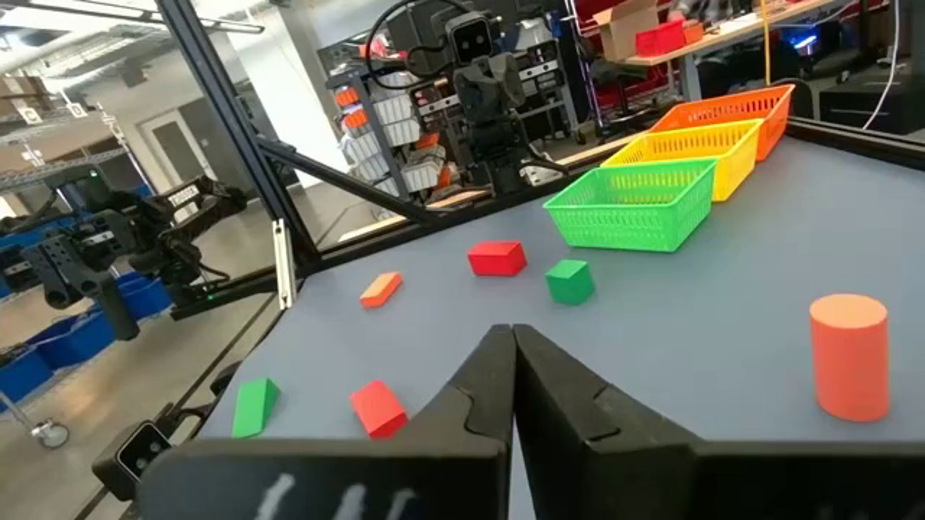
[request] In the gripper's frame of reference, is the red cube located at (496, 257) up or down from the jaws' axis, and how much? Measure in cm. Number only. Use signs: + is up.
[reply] -11.3
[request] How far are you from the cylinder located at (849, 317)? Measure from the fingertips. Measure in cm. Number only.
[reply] 18.5
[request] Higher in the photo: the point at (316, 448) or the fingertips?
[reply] the fingertips
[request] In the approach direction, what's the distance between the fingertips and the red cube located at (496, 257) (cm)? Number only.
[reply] 37.4
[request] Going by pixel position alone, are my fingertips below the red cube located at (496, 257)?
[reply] yes
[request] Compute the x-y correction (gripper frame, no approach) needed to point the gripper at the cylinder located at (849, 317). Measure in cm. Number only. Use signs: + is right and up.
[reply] 15.8, -3.8
